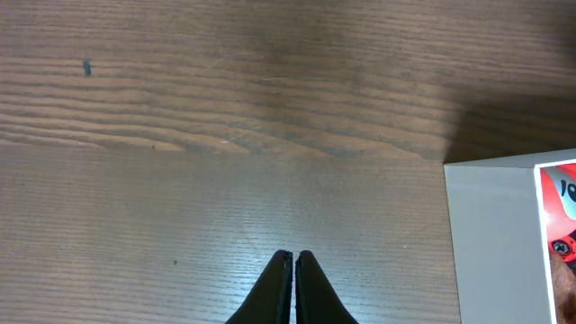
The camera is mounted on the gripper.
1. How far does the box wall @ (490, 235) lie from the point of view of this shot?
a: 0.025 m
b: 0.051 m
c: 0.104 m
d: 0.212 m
d
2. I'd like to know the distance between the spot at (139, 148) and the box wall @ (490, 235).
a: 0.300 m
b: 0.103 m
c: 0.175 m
a
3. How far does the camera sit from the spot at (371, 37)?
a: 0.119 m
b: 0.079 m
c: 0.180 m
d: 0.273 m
d
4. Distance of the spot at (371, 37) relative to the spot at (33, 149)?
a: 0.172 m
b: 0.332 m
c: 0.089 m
b
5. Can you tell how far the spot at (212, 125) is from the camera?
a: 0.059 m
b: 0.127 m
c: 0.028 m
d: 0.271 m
d
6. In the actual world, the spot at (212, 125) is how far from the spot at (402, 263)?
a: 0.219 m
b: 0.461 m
a
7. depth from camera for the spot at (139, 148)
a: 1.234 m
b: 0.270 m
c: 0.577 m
b
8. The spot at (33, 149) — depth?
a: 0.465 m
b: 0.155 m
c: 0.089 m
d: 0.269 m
d
